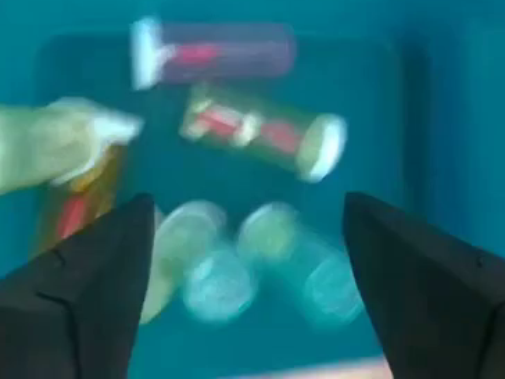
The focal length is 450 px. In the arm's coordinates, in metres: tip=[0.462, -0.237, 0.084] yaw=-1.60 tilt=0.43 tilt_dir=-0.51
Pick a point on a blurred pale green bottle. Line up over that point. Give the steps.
Blurred pale green bottle: at (18, 150)
Where the gripper would land: (188, 178)
Error right in the picture: about -0.056 m
Error up in the picture: about 0.013 m
Picture right, in the arm's axes = (cos(yaw), sin(yaw)) = (cos(-1.60), sin(-1.60)) = (-0.029, -1.000)
Picture up, in the arm's axes = (-sin(yaw), cos(yaw)) = (1.000, -0.029)
Move = error right * picture right + error up * picture up = -0.056 * (-0.029, -1.000) + 0.013 * (1.000, -0.029) = (0.015, 0.056) m
Target = tip + move = (0.462, -0.237) + (0.015, 0.056) = (0.477, -0.181) m
Distance to move = sqrt(0.015^2 + 0.056^2) = 0.058 m
Lined up before the move (within 0.02 m)? 0.058 >= 0.02, so no
